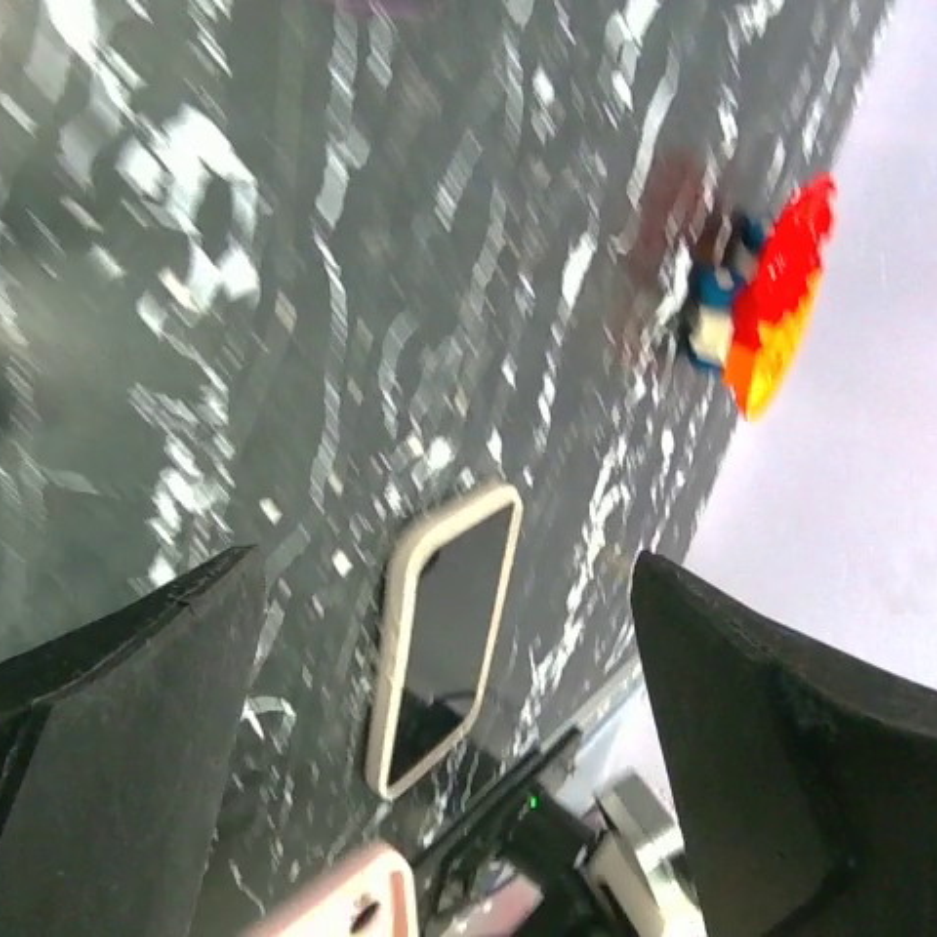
sideways move needed to align with the pink-cased phone?
[1] 0.031 m to the right
[2] 0.031 m to the left
Answer: 2
How far is the pink-cased phone from where the picture was taken?
[1] 0.273 m
[2] 0.168 m
Answer: 1
